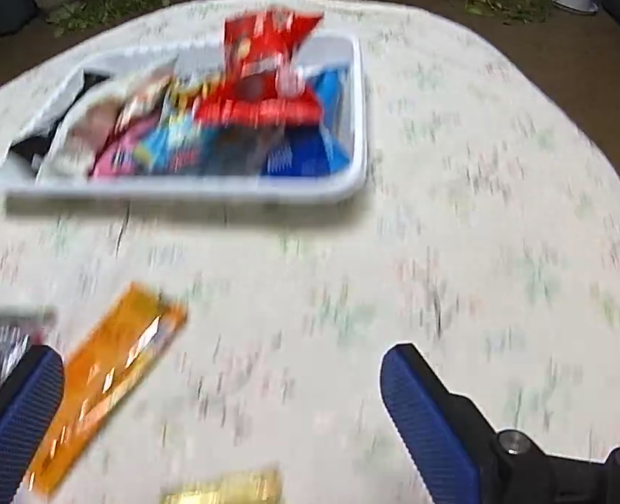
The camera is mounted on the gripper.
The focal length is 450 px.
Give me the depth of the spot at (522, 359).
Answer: 20.9 cm
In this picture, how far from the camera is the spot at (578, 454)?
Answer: 17.5 cm
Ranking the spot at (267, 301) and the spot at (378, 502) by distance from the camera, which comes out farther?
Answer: the spot at (267, 301)
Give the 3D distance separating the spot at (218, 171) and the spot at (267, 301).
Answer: 9.2 cm
